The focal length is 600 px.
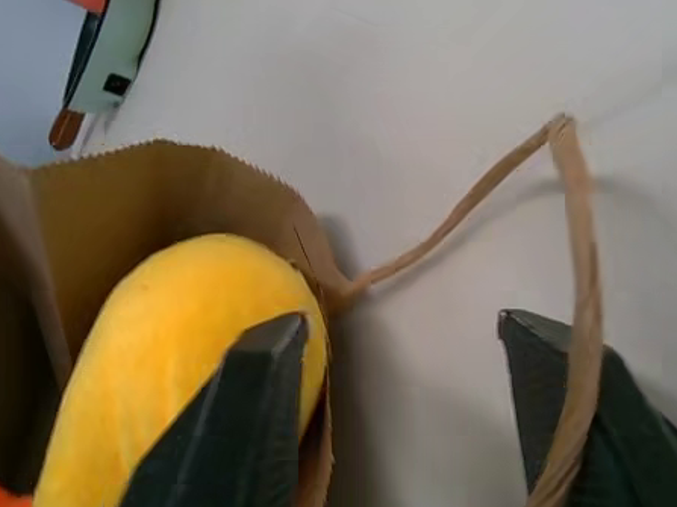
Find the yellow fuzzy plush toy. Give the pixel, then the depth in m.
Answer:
(176,374), 0.120 m

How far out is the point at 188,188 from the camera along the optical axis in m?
0.159

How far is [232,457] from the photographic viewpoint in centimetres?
6.4

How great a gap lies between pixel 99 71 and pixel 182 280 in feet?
1.808

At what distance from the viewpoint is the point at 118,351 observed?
123 millimetres

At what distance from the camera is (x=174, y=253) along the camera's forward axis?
5.42 inches

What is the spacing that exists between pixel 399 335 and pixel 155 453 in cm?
8.9

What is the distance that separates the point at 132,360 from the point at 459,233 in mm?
78

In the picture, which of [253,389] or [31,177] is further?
[31,177]

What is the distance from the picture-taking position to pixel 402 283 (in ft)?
0.508

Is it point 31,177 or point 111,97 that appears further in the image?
point 111,97

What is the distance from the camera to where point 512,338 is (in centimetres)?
8.8

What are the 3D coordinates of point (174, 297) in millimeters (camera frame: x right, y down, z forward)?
(-35, 9, 128)

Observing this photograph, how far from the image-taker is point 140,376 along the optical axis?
12.0 centimetres

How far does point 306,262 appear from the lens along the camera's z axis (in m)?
0.165

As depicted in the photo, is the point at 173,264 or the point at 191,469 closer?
the point at 191,469

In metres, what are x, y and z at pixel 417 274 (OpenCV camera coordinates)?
(0.020, 0.005, 0.150)
